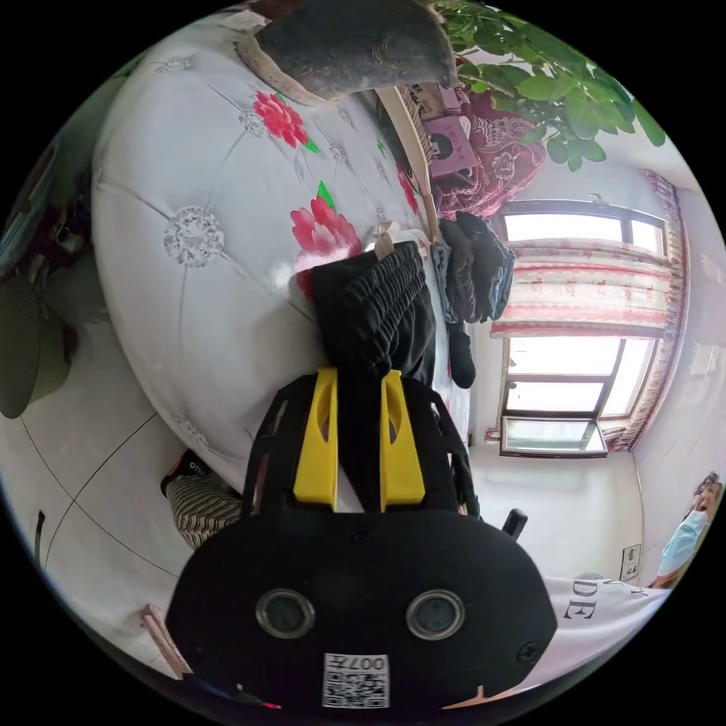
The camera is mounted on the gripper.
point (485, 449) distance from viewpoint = 305.2 centimetres
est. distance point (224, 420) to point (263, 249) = 13.5 centimetres
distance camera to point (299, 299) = 18.1 centimetres
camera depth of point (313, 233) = 19.4 centimetres
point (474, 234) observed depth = 67.8 centimetres
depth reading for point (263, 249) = 14.3 centimetres
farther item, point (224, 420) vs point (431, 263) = point (431, 263)
